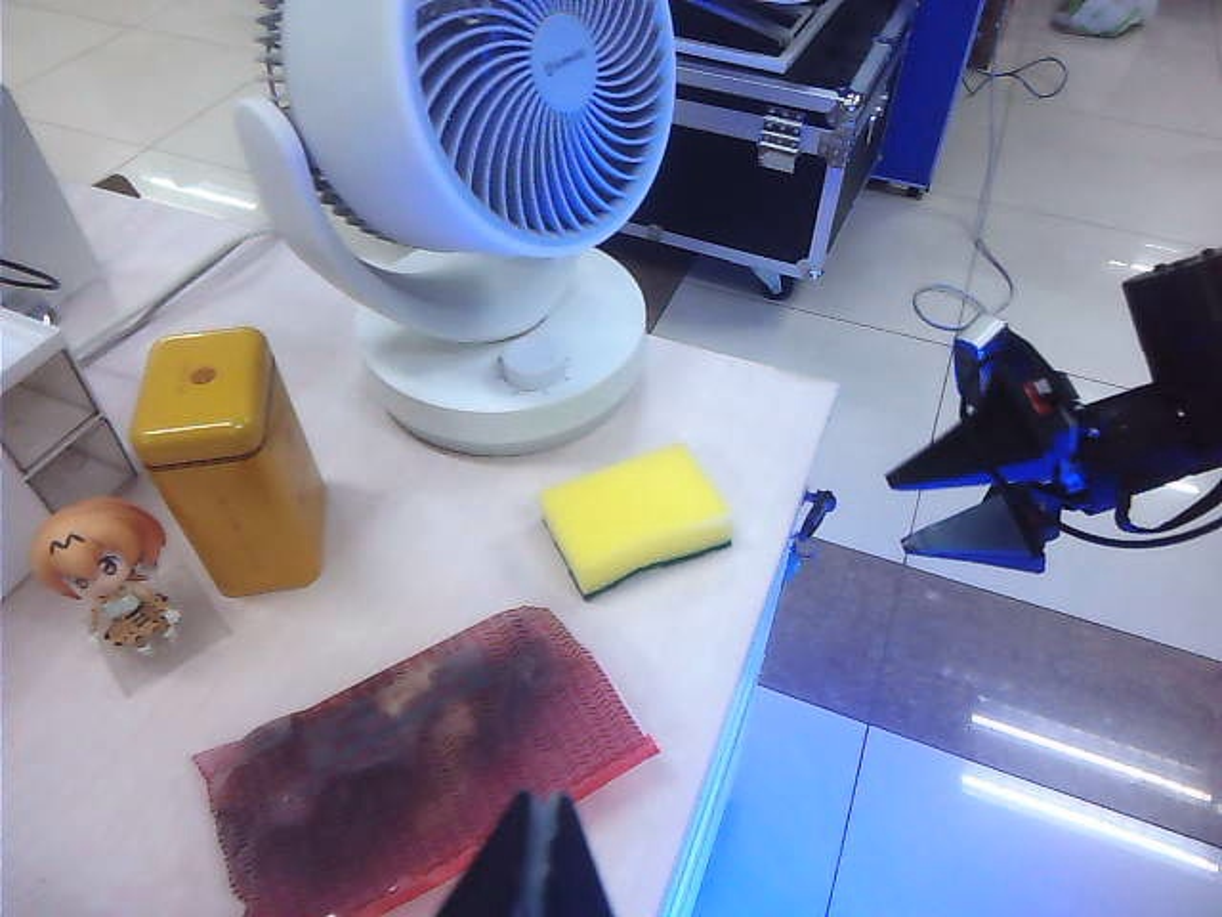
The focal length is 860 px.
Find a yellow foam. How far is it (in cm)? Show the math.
Pixel: (652, 511)
Edge pixels: (558, 545), (714, 488)
Size in pixels = √((714 - 558)² + (545 - 488)²) = 166 px
Actual size ≈ 10.3 cm
Distance = focal length · actual size / size in pixels = 860 · 10.3 / 166 = 53.4 cm
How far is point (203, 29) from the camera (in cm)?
293.9
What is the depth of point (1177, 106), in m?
2.63
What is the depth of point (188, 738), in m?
0.46
